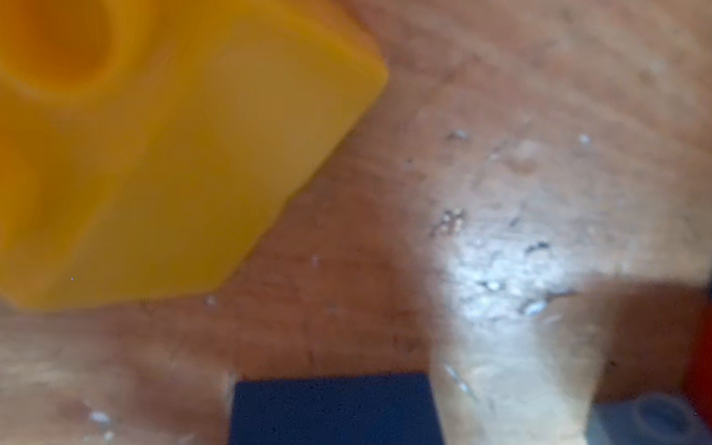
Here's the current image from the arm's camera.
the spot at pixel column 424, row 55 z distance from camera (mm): 68
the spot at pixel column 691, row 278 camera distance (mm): 89
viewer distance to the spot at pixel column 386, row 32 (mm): 66
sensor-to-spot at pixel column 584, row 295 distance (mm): 88
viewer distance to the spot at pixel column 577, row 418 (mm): 102
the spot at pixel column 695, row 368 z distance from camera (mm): 94
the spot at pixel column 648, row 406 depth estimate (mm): 93
